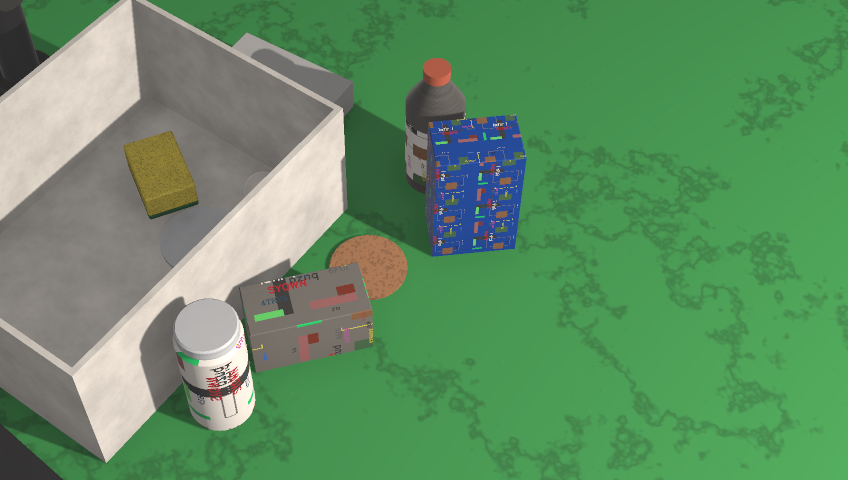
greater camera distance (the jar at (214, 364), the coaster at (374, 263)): the coaster
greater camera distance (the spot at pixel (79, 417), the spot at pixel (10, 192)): the spot at pixel (10, 192)
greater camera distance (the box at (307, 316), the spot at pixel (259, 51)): the spot at pixel (259, 51)
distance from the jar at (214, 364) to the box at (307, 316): 0.14 m
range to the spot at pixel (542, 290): 1.42 m
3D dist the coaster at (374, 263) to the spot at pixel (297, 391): 0.18 m
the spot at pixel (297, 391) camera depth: 1.33 m
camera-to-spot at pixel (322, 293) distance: 1.32 m
